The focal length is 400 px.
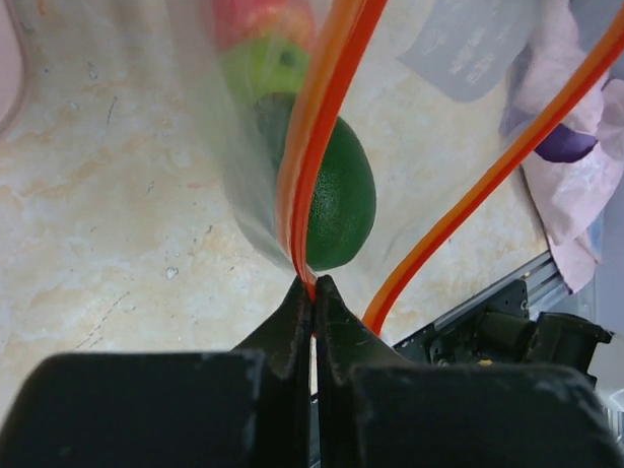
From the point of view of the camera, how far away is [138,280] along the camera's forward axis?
28.6 centimetres

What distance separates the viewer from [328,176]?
0.515 feet

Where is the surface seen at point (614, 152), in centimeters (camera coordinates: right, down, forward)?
(40.4, -10.8, 52.1)

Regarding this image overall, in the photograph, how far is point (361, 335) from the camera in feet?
0.293

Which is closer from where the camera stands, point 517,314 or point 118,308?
point 118,308

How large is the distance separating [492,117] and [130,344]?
0.460m

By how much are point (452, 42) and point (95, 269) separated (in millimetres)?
412

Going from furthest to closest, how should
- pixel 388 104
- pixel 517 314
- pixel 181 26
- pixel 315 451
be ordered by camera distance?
pixel 517 314
pixel 388 104
pixel 181 26
pixel 315 451

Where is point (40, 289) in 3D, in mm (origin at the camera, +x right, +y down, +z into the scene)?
(-176, 36, 254)

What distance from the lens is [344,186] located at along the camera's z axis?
159 mm

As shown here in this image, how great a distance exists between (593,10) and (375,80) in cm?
41.6

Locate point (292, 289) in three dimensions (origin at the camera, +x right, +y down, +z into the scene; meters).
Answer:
(-0.006, 0.018, 0.128)

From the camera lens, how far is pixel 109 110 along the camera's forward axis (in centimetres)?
26.3

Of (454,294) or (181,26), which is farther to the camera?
(454,294)

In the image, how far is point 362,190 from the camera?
0.545 feet

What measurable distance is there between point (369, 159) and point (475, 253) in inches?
8.14

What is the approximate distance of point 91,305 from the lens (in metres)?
0.272

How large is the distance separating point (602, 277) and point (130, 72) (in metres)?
0.750

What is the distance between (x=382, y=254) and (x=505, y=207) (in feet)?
0.718

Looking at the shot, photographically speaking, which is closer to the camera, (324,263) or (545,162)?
(324,263)

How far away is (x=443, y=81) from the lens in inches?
16.89

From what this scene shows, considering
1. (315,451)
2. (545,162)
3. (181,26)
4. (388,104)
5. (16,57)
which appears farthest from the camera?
(545,162)

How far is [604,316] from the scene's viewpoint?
2.216 feet
